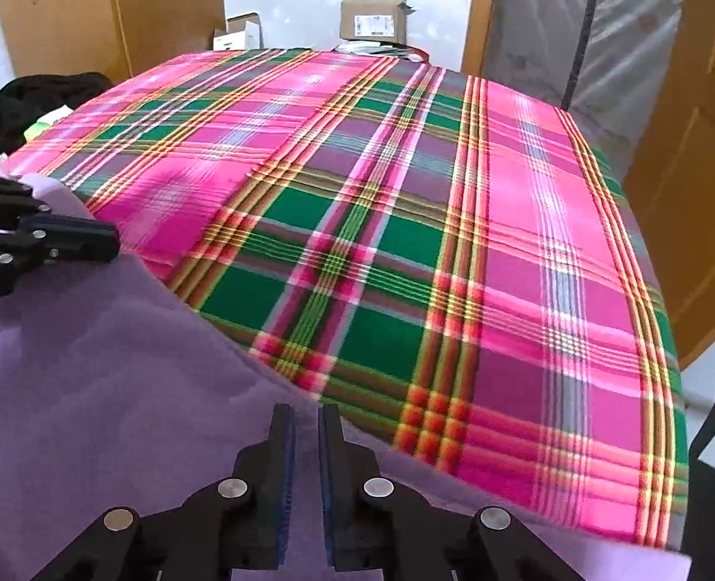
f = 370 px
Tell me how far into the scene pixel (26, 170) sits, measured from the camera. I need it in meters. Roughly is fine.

0.29

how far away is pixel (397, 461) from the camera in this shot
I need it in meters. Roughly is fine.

0.14

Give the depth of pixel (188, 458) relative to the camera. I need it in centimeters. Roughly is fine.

12

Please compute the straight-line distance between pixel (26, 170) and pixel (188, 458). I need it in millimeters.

417

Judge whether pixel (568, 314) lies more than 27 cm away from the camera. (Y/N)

N

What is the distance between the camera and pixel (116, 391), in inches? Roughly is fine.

5

